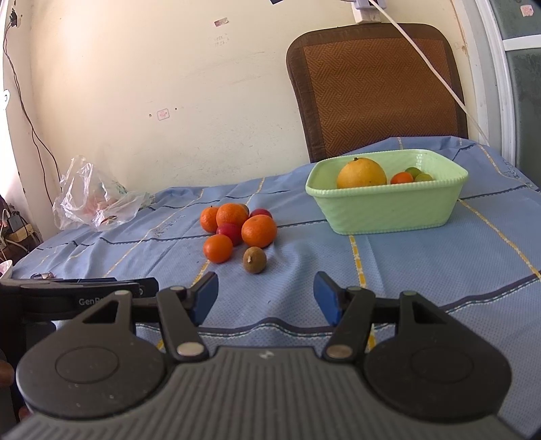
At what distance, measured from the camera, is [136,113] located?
554 millimetres

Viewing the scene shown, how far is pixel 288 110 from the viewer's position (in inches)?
19.57

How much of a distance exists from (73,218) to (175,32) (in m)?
0.488

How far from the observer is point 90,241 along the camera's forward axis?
16.99 inches

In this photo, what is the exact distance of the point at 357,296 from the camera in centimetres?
8.5

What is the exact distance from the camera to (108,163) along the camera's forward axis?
63.0 centimetres

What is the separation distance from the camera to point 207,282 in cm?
11.1

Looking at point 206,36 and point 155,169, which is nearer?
point 206,36

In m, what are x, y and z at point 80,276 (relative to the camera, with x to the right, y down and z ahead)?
(-0.269, 0.087, 0.291)

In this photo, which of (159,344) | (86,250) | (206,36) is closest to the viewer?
(159,344)

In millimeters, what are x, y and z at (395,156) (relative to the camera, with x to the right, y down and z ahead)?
(194, -89, 329)

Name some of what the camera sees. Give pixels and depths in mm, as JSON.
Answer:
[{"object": "brown fruit", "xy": [254, 259], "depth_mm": 219}]

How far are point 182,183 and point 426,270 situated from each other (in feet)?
1.889

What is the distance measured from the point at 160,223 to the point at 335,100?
411mm

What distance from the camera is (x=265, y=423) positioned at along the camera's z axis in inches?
1.36

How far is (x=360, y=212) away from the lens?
222 mm

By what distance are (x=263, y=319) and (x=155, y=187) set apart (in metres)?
0.574

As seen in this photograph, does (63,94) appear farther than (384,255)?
Yes
